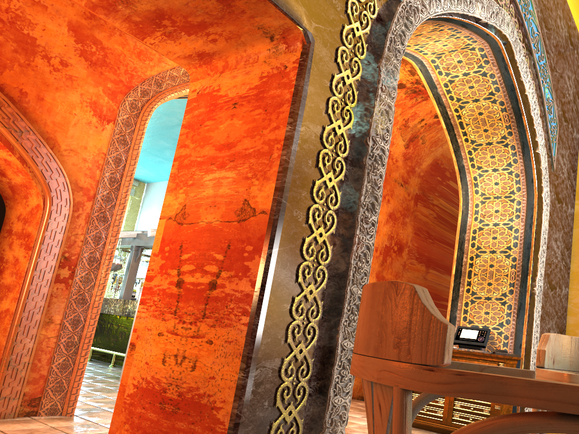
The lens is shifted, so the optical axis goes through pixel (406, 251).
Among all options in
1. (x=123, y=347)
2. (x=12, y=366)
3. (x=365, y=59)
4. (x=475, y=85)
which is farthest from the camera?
(x=123, y=347)

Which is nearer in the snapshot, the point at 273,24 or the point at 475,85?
the point at 273,24

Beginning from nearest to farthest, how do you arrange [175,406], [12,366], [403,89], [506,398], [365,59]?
[506,398], [175,406], [365,59], [12,366], [403,89]

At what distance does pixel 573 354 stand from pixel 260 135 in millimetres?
2101

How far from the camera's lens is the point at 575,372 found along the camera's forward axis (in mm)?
2291

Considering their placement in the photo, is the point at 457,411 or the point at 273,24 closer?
the point at 273,24

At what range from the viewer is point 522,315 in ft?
20.3

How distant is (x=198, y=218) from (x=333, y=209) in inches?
32.5

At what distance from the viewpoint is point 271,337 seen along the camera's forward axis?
2560 millimetres

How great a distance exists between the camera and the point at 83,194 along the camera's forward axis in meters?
4.69

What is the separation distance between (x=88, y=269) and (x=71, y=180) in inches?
34.3

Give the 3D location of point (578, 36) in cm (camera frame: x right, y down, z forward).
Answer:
(292, -371, 831)

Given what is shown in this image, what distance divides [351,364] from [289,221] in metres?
1.67

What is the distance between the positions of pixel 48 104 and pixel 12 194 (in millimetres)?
969

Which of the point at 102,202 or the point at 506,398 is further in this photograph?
the point at 102,202

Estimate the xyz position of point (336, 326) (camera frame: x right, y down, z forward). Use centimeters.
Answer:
(-42, 47, 301)

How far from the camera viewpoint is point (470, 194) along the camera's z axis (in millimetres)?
6945

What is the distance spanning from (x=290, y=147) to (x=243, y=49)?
33.4 inches

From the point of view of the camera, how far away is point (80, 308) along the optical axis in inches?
184

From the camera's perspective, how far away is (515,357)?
5868mm

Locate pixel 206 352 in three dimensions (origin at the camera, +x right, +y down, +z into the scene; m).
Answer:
(-1.07, 0.55, 2.62)

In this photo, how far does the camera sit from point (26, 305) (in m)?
4.27

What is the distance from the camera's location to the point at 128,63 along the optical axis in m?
5.03
